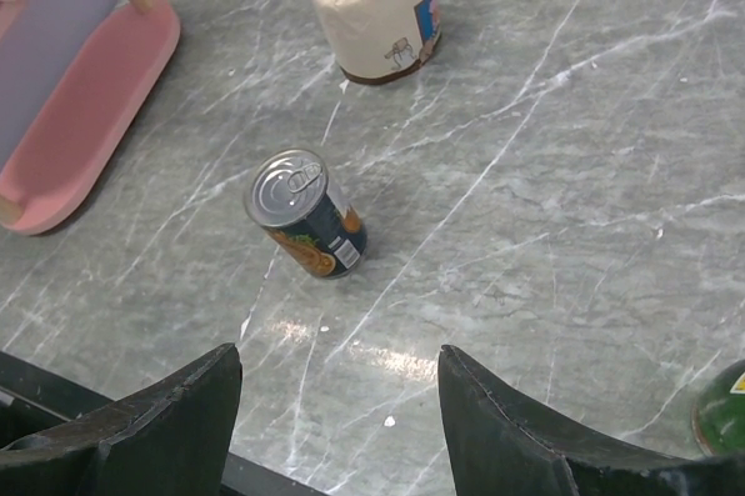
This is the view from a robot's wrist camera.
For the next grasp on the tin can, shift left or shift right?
left
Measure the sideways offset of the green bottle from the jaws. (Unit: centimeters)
21.6 to the right
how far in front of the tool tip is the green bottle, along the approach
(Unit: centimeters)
4.9
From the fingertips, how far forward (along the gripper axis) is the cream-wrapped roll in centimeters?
43.2
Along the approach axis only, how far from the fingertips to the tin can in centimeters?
22.6
